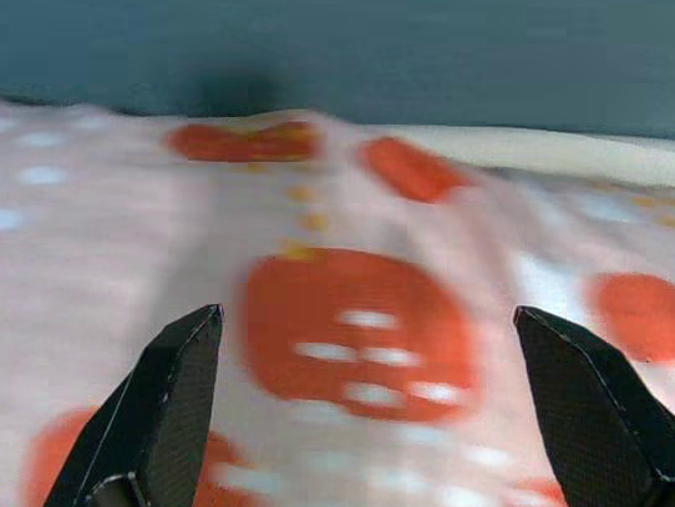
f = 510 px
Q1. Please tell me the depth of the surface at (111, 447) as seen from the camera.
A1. around 0.070 metres

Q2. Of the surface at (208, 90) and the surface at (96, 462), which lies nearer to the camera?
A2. the surface at (96, 462)

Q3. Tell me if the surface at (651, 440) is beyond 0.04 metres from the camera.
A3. yes

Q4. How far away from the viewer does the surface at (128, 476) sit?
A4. around 0.066 metres

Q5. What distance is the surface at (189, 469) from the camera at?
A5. around 0.083 metres

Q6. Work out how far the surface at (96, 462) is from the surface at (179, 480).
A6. around 0.016 metres

